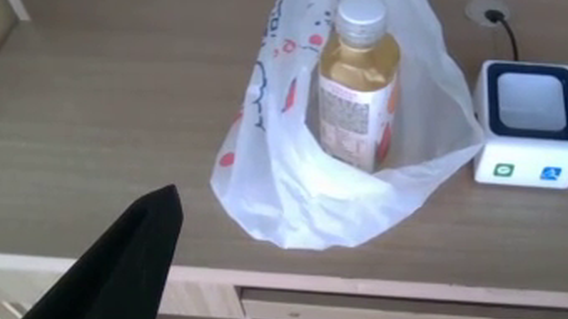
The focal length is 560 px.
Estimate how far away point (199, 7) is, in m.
0.702
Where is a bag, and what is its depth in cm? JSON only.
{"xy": [291, 187], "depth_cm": 44.2}
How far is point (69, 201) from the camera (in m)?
0.533
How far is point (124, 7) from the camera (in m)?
0.701
